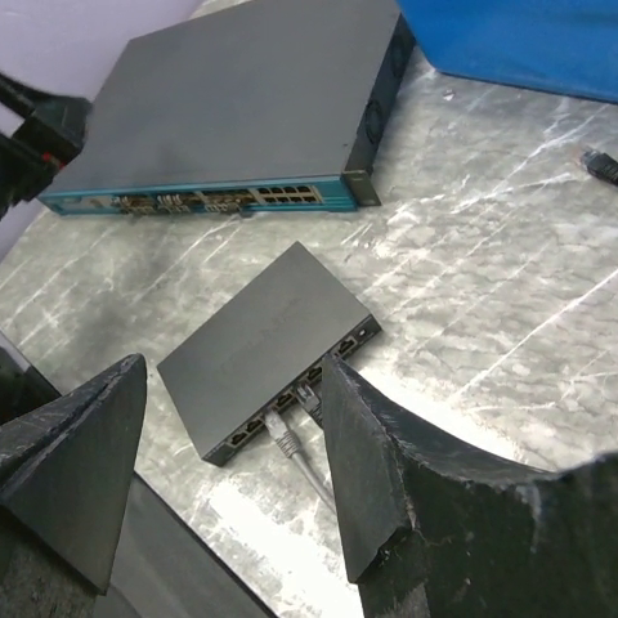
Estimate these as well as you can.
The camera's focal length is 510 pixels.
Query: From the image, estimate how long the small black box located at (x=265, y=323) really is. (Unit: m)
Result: 0.158 metres
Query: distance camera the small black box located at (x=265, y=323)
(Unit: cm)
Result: 38.9 centimetres
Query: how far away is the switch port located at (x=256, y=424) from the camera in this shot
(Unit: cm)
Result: 36.5 centimetres
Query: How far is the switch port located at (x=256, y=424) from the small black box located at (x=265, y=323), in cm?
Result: 7.6 centimetres
